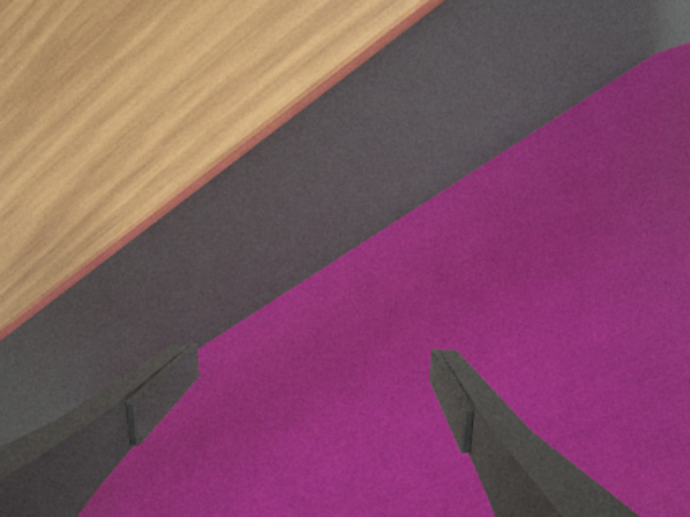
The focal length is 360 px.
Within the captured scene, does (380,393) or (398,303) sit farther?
(398,303)

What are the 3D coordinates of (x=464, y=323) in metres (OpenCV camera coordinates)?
(0.126, 0.069, 0.383)

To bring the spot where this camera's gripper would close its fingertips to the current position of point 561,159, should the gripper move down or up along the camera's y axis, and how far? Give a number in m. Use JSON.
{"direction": "up", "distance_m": 0.205}

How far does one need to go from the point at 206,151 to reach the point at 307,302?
2.125ft

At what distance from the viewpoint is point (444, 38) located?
86.7 cm

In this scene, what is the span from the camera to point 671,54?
2.513ft

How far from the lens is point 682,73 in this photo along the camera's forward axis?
24.79 inches

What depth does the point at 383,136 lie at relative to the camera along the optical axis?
0.937 m

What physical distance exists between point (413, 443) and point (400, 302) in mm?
255

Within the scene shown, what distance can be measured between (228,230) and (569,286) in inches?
34.80

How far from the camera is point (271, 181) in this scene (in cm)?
98.3

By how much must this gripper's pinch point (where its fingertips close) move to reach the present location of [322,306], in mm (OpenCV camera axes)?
(-35, 63, 618)

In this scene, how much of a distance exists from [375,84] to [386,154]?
170mm

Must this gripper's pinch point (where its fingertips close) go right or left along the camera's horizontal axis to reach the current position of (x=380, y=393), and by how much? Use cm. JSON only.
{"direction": "right", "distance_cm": 4.6}

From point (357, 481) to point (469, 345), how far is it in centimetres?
15.5

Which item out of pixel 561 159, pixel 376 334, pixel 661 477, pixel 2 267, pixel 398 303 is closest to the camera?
pixel 661 477

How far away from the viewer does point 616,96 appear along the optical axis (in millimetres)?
750

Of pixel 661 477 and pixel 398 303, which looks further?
pixel 398 303

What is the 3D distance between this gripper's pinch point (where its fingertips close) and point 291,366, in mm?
472

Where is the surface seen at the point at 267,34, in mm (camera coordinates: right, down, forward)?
(-40, -115, 187)

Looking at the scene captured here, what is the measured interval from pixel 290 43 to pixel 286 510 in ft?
1.134

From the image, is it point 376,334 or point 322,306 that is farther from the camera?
point 322,306

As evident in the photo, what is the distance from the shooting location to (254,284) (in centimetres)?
107.2

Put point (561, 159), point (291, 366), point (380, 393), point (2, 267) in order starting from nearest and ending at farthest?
point (2, 267) < point (380, 393) < point (291, 366) < point (561, 159)

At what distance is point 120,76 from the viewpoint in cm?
19.6

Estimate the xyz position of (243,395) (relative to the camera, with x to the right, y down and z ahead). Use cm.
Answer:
(-16.4, 22.1, 58.7)

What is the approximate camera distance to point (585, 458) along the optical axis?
0.202 m
